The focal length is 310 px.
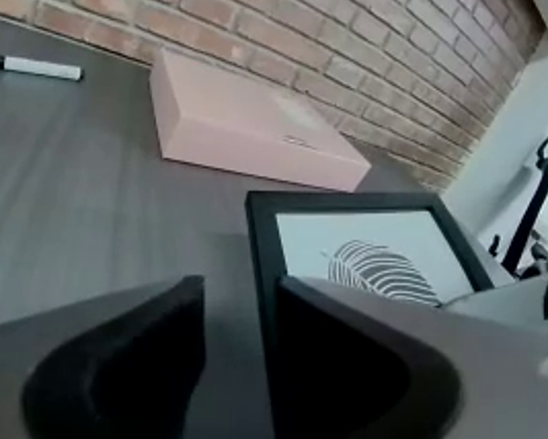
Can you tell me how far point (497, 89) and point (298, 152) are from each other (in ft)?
3.333

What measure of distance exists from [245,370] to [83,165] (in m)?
0.208

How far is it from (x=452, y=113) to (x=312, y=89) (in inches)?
22.13

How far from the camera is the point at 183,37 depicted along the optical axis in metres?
0.480

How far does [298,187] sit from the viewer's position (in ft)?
1.404

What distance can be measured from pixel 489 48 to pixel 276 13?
2.460 feet

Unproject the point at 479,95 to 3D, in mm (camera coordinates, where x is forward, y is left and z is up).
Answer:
(914, -714, 381)

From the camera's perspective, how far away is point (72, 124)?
268mm

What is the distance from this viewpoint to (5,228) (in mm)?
161

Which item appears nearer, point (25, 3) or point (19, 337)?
point (19, 337)

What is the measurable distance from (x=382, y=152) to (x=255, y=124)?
60.8cm

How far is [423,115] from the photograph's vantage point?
0.870 metres

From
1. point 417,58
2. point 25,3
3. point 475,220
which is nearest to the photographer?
point 25,3

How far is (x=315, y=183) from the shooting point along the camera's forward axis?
444mm

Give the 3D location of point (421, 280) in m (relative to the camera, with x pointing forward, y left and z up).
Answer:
(0.189, -0.090, -0.039)

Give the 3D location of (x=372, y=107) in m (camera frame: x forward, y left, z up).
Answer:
(0.770, -0.267, 0.284)

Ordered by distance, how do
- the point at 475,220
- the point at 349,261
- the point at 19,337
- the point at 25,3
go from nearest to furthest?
the point at 19,337, the point at 349,261, the point at 25,3, the point at 475,220

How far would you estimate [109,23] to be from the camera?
41.2 centimetres

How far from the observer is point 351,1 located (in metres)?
0.541

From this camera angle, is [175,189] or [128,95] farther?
[128,95]

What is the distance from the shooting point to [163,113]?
33.7 cm

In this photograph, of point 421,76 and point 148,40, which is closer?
point 148,40

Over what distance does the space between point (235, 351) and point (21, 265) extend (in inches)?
5.50
